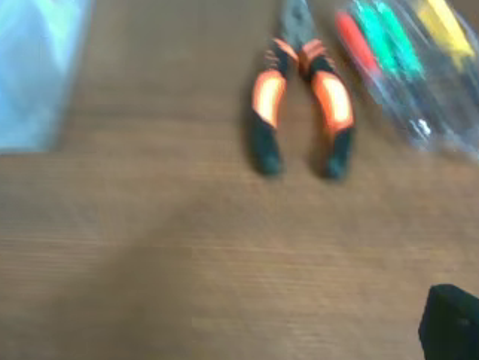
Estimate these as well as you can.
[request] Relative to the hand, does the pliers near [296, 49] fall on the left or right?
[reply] right
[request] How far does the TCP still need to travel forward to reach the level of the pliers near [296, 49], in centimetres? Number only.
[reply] 22.8
